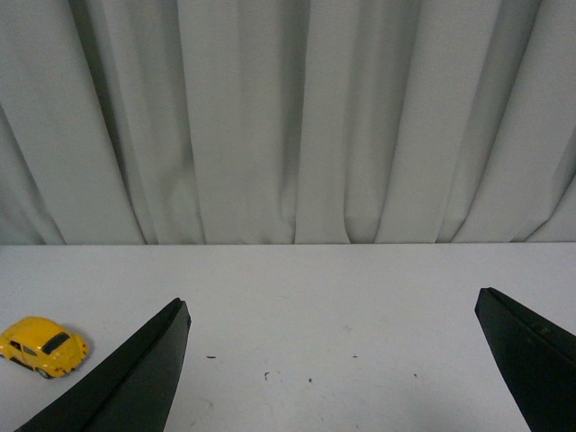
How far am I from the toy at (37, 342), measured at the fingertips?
Approx. 38.3 centimetres
